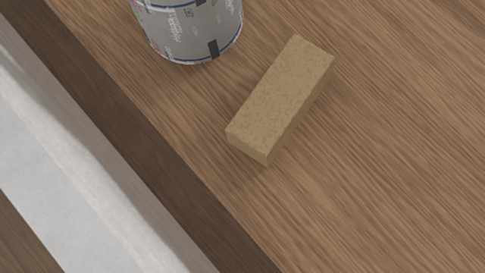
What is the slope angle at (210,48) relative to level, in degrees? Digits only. 90
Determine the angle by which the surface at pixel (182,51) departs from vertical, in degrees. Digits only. 0
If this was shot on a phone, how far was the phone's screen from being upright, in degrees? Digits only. 73
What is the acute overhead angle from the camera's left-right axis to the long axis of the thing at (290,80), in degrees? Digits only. 55
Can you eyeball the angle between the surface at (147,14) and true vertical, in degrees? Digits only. 0
